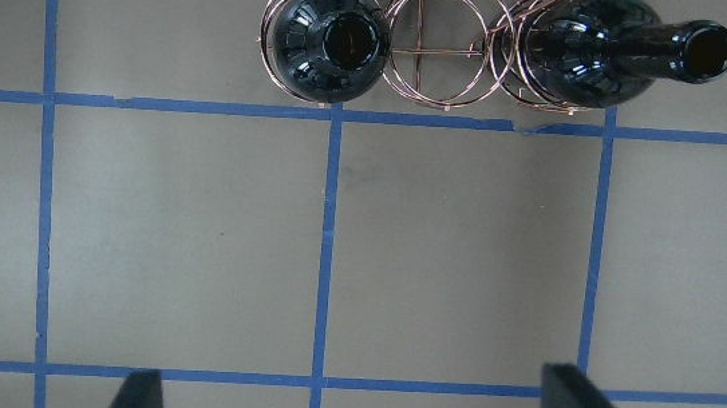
<question>I need the approach-axis distance from the fingertips to the bottle at x=332, y=35. Measure in cm. Digits only.</question>
<answer>11.9</answer>
<question>Are you pointing at the bottle at x=332, y=35 closely enough that the miss is under 4.1cm?</question>
<answer>No</answer>
